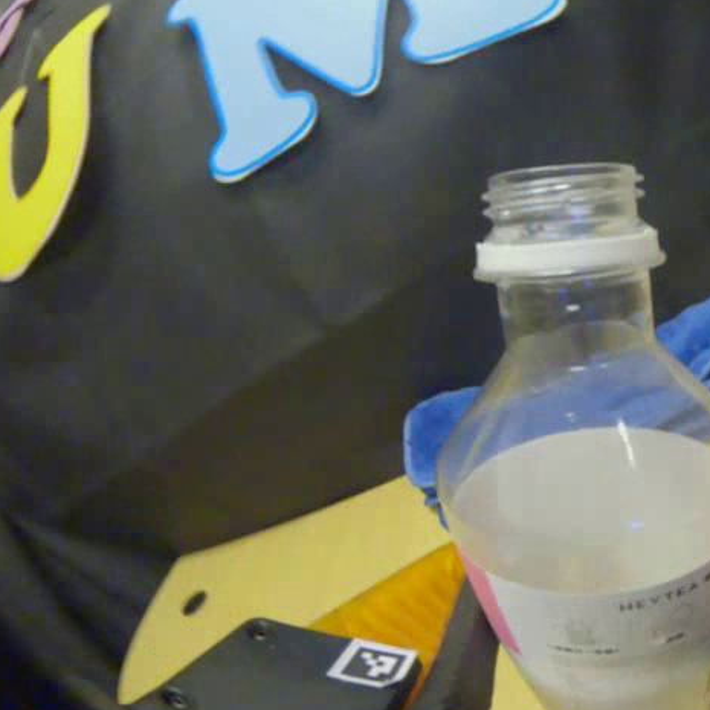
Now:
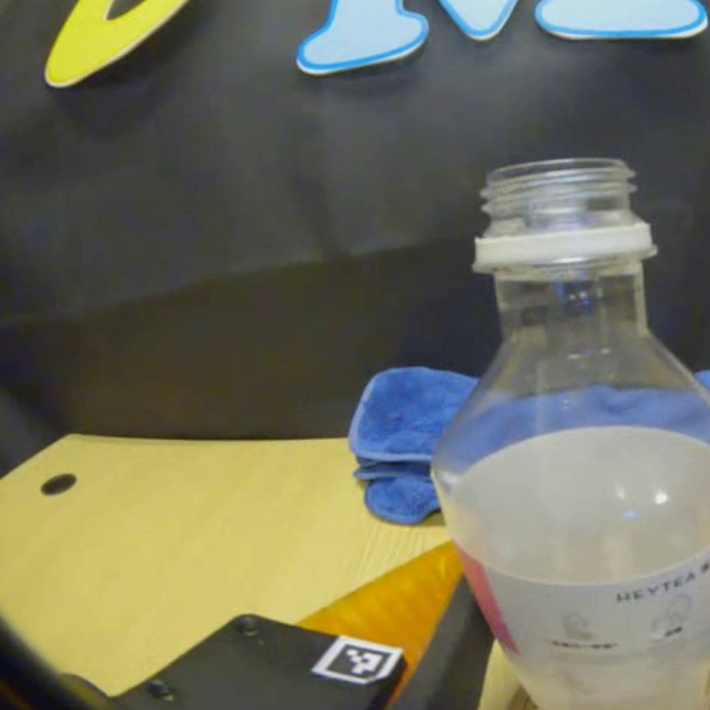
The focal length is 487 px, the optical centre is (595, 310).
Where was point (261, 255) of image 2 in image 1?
[268, 350]
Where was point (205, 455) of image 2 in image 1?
[301, 540]
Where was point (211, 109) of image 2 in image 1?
[157, 241]
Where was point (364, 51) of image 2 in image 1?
[269, 143]
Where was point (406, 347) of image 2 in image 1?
[424, 380]
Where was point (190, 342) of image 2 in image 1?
[241, 449]
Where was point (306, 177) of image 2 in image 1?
[273, 269]
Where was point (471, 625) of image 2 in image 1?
on the gripper
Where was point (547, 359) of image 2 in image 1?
moved
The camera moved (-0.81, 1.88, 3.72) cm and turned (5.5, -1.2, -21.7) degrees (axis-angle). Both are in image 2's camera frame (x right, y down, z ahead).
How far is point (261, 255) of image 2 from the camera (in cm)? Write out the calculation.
In image 1: (268, 350)
Lens distortion: too large to triangulate
Depth: about 35.8 cm
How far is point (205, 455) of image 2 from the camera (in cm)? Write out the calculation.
In image 1: (301, 540)
Lens distortion: too large to triangulate
Depth: about 35.8 cm
